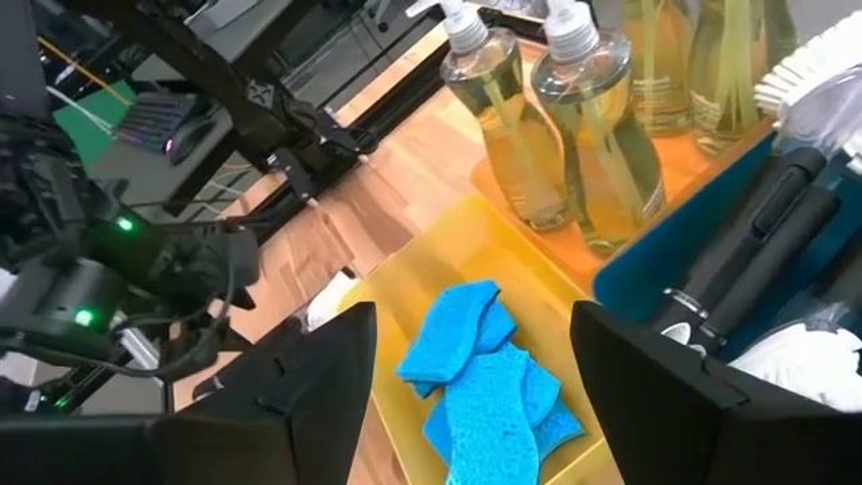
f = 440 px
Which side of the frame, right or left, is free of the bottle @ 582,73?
Left
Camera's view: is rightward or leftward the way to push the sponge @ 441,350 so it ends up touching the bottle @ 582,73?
Rightward
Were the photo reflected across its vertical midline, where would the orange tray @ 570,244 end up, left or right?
Left
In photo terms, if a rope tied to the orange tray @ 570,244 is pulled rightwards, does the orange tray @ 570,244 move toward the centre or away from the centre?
Away from the centre
